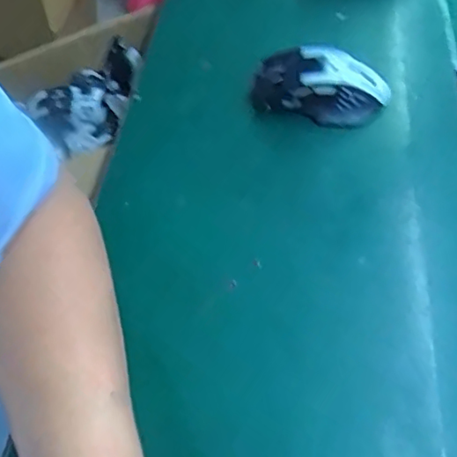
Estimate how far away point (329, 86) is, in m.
0.481
